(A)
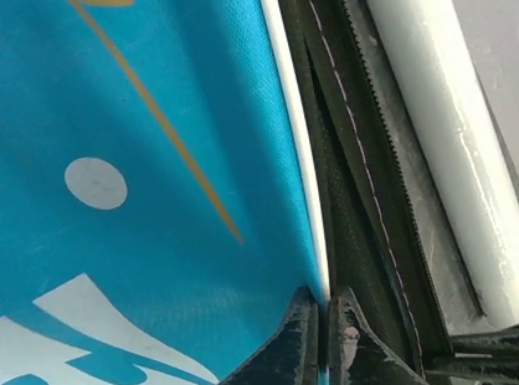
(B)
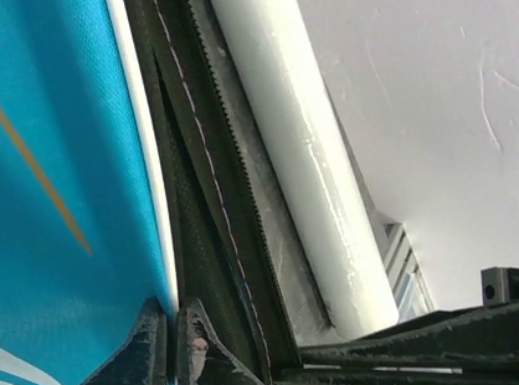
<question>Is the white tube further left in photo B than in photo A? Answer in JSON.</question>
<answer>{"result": "yes"}</answer>
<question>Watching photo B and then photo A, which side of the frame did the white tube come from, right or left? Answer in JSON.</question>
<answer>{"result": "left"}</answer>
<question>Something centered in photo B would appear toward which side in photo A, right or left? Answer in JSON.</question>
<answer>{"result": "right"}</answer>
